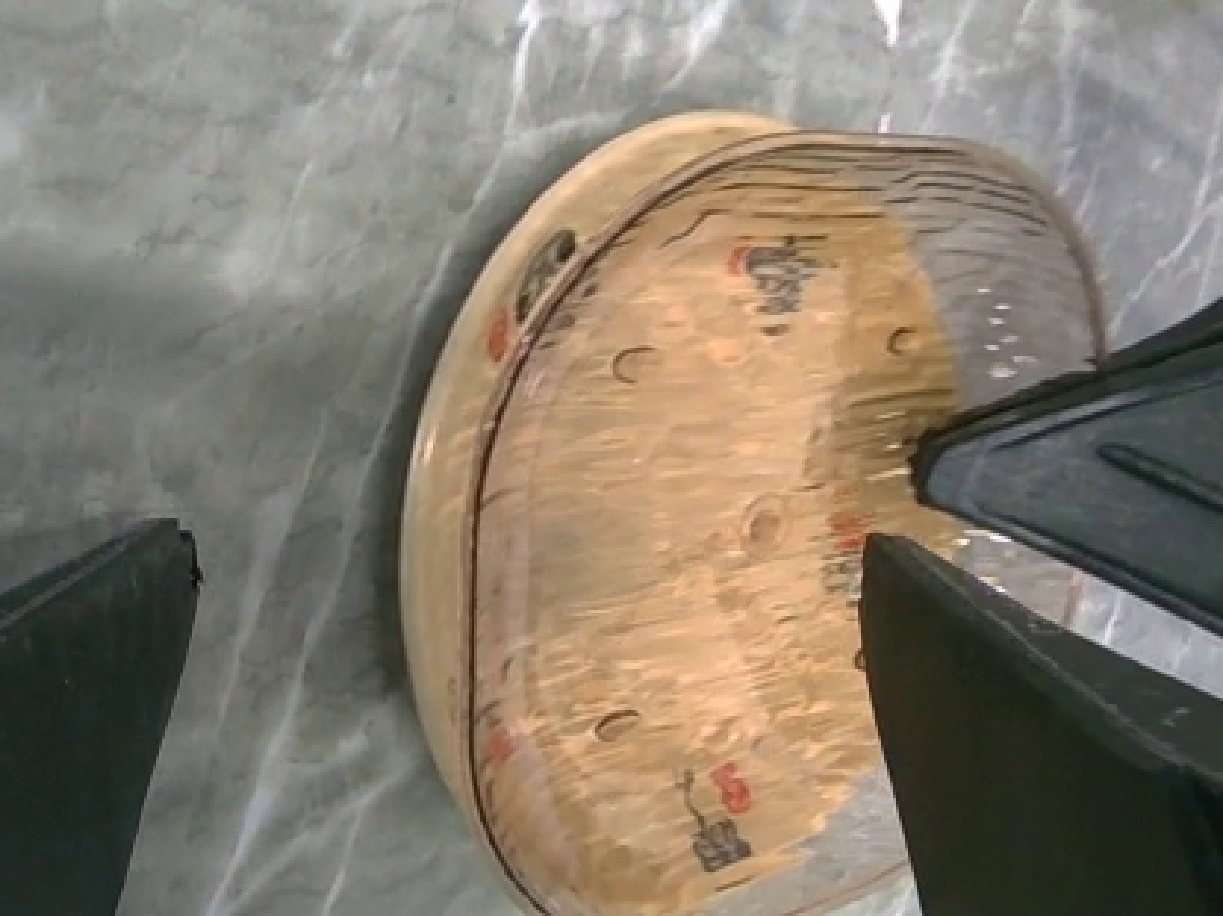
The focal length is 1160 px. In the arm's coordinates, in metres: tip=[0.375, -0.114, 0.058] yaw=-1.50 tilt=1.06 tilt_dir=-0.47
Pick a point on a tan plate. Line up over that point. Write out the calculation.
Tan plate: at (696, 372)
Where the gripper would land: (419, 533)
Error right in the image: about 0.066 m
Error up in the image: about 0.023 m
Image right, in the arm's axes = (cos(yaw), sin(yaw)) = (cos(-1.50), sin(-1.50)) = (0.071, -0.997)
Image up, in the arm's axes = (-sin(yaw), cos(yaw)) = (0.997, 0.071)
Move = error right * image right + error up * image up = 0.066 * (0.071, -0.997) + 0.023 * (0.997, 0.071) = (0.028, -0.064) m
New position = tip + move = (0.375, -0.114) + (0.028, -0.064) = (0.403, -0.178) m
Distance to move = sqrt(0.028^2 + (-0.064)^2) = 0.070 m
Lined up already (within 0.02 m)? 0.070 >= 0.02, so no
